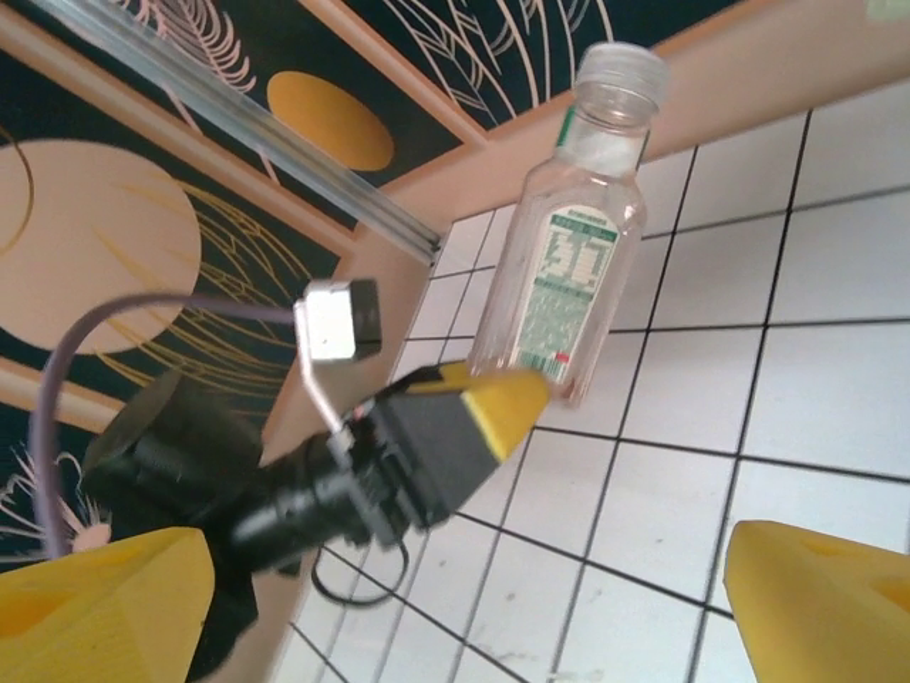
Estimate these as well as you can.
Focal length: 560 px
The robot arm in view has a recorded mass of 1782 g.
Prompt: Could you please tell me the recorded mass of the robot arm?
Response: 1782 g

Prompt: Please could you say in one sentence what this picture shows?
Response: It shows a dark robot arm with a yellow tip close to a clear, labelled bottle on a white gridded surface.

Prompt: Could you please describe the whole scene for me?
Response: A clear bottle with a green and white label stands on a white surface marked with a grid of dark lines. A dark robot arm with a yellow-tipped gripper reaches in beside it, and two yellow fingertips show at the bottom corners. Behind them are dark panels decorated with pale and golden plant-like patterns and round shapes.

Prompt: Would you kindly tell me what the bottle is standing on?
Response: The bottle is standing on a white surface with a grid of dark lines.

Prompt: Looking down the gripper's axis, how far ahead of the tips is the pale cap at (622, 71), in centimeters?
Response: Roughly 19.9 cm.

